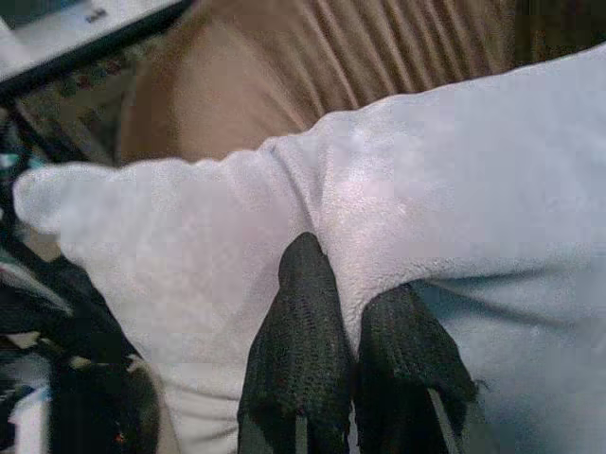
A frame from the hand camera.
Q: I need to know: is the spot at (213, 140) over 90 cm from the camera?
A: nope
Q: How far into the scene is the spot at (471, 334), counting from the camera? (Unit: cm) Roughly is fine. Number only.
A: 10
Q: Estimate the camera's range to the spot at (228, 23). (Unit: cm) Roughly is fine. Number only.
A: 54
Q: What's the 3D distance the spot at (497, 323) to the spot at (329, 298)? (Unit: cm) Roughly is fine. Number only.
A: 5
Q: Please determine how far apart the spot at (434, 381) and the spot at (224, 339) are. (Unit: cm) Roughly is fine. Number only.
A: 7
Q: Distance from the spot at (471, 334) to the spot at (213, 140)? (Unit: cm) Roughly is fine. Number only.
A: 42
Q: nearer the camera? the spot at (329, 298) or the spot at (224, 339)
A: spot at (329, 298)
